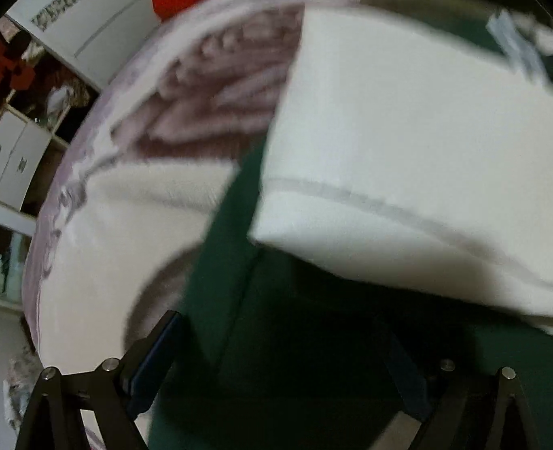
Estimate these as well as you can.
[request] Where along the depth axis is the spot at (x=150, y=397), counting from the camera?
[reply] 0.066 m
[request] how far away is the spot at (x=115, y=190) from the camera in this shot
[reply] 0.231 m
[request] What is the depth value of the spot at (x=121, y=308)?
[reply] 0.174 m
